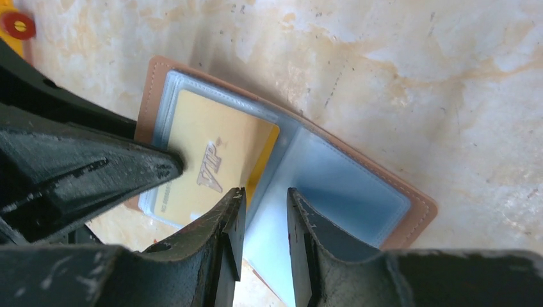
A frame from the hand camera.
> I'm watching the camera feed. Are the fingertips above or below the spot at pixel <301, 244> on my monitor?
In the photo, the fingertips are above the spot at pixel <301, 244>.
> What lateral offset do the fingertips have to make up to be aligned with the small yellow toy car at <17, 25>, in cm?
It's 26.5 cm to the left.
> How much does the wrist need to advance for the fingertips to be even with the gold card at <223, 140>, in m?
0.021 m along the approach axis.
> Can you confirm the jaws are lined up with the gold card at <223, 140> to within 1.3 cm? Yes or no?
no
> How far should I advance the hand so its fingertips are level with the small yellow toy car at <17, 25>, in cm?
About 21.3 cm, forward only.
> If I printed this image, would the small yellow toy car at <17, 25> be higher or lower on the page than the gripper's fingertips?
In the image, the small yellow toy car at <17, 25> appears higher than the gripper's fingertips.
